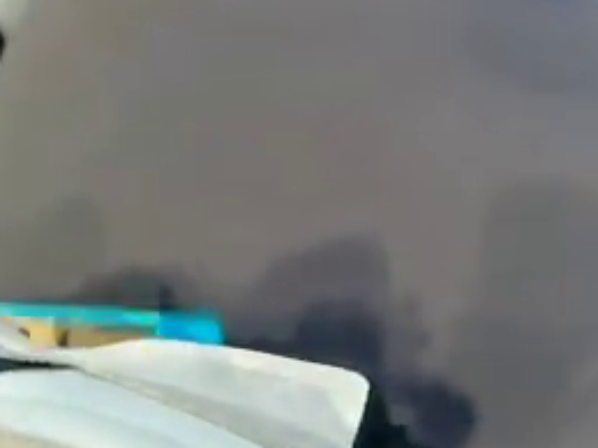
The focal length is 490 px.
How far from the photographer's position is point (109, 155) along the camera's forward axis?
18.44 inches

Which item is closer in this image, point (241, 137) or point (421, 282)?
point (421, 282)

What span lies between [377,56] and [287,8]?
0.368ft

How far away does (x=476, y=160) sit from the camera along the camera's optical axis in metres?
0.431

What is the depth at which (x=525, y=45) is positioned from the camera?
0.453m

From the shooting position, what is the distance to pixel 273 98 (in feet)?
1.514

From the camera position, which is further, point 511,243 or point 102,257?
point 102,257

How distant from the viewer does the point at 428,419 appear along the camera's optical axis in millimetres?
390

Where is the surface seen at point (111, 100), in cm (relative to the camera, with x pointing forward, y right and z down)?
(48.2, -20.1, -13.6)

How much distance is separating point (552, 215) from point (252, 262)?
280mm

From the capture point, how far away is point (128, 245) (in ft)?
1.468

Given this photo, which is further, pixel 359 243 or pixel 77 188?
pixel 77 188

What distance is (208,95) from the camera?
1.538 feet

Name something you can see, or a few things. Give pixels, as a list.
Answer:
- white shoe [144, 435]

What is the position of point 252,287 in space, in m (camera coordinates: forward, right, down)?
(0.427, -0.041, 0.054)

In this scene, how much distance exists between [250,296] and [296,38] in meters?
0.258

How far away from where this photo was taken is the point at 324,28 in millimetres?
473

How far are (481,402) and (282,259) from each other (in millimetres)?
218
